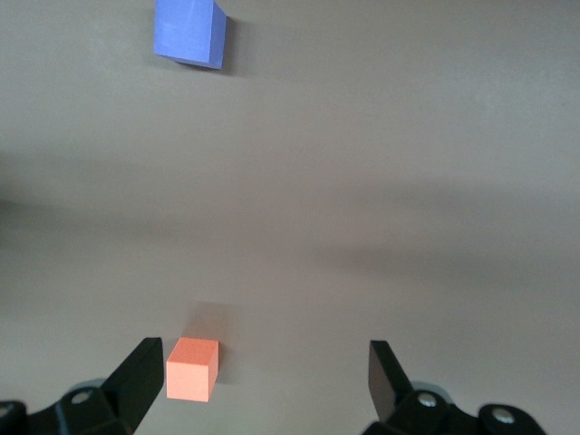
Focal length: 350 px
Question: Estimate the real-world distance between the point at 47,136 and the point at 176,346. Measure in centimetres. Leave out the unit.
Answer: 34

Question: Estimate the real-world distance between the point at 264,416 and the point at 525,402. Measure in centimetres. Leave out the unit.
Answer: 42

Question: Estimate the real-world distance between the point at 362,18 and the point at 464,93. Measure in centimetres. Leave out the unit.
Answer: 15

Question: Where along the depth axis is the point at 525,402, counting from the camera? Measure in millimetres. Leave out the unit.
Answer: 560

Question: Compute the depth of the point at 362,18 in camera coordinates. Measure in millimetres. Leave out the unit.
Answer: 407

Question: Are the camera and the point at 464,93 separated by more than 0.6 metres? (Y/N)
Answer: N.

